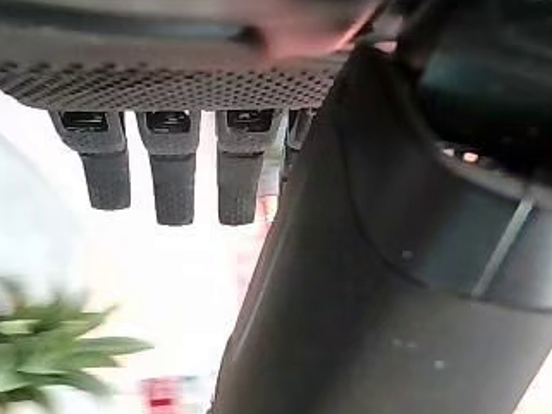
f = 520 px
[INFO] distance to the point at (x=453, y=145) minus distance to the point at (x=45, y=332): -219 mm.
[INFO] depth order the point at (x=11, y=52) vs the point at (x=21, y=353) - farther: The point at (x=21, y=353).
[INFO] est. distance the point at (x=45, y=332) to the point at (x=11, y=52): 258 mm.
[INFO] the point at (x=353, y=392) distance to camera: 66 mm.
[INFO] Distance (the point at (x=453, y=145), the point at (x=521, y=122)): 7 mm.
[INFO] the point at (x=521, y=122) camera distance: 60 mm.
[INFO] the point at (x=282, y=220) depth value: 72 mm.
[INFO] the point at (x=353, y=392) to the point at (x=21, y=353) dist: 259 mm.
